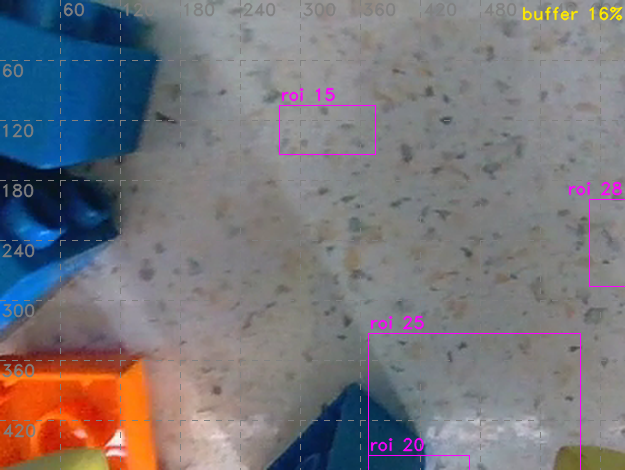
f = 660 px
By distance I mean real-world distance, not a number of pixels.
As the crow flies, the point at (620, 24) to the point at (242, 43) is 6.4 cm.
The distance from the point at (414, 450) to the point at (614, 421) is 3.7 cm.
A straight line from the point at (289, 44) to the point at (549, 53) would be 4.5 cm long.
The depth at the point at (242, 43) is 11.9 cm.
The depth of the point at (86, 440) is 12.7 cm.
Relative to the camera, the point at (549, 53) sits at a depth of 11.0 cm.
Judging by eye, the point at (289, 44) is 11.7 cm from the camera.
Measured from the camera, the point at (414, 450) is 12.2 cm away.
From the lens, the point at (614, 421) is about 12.1 cm away.
